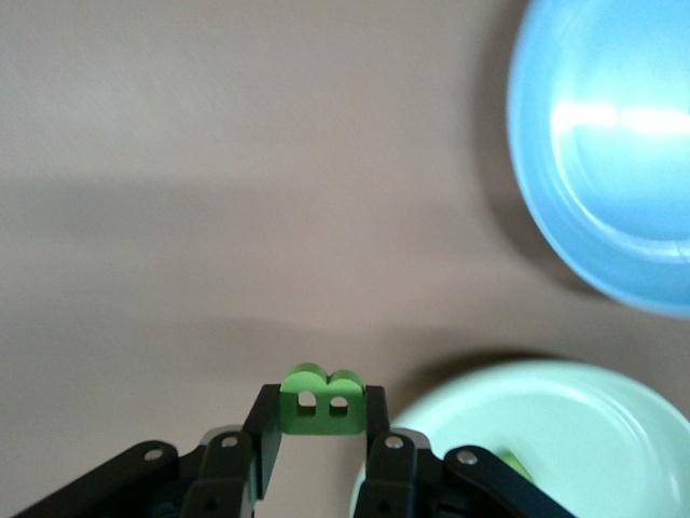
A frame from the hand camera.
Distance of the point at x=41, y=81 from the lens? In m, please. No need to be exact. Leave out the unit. 0.21
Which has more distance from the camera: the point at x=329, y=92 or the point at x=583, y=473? point at x=583, y=473
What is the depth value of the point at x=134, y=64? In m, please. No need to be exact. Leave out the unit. 0.21
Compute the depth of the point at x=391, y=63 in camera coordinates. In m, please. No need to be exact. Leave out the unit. 0.20
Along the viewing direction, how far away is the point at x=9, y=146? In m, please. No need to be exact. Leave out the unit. 0.22
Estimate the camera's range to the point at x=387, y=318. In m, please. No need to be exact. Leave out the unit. 0.23
